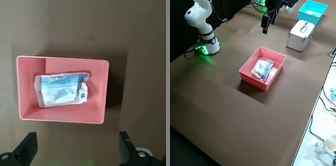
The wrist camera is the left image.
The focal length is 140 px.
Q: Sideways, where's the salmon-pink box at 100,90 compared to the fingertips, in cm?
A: 6.0 centimeters right
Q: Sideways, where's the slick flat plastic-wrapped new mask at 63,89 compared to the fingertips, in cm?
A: 7.7 centimeters left
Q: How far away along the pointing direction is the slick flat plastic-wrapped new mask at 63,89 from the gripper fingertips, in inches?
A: 13.9 inches
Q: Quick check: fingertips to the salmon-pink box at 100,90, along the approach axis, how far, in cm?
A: 37.4 centimeters
